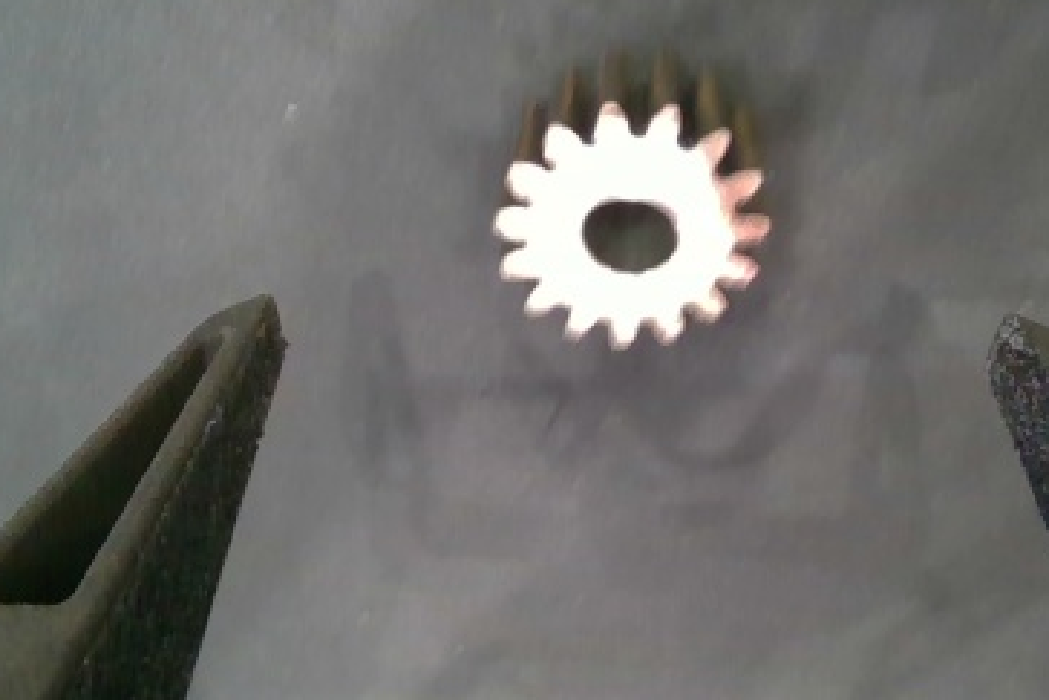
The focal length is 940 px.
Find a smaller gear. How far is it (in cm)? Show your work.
Position in the image: (632, 234)
Edge pixels: (608, 62), (646, 327)
Size in pixels = sqrt((646 - 608)**2 + (327 - 62)**2) = 268 px
Actual size ~ 4.3 cm
Depth = focal length * actual size / size in pixels = 940 * 4.3 / 268 = 15.1 cm
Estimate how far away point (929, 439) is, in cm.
19.7
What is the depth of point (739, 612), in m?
0.236
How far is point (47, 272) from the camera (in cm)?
18.2
